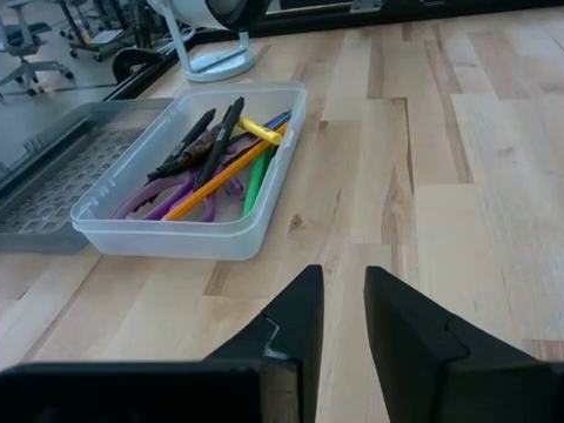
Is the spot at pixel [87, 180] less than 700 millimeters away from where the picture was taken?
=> Yep
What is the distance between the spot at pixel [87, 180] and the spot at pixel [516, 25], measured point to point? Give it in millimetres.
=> Around 564 millimeters
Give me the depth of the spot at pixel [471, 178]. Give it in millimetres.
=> Around 278 millimeters
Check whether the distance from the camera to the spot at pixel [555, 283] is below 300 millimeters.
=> Yep
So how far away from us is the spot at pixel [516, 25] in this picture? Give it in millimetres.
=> Around 495 millimeters
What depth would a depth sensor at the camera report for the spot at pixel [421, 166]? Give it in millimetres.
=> Around 300 millimeters
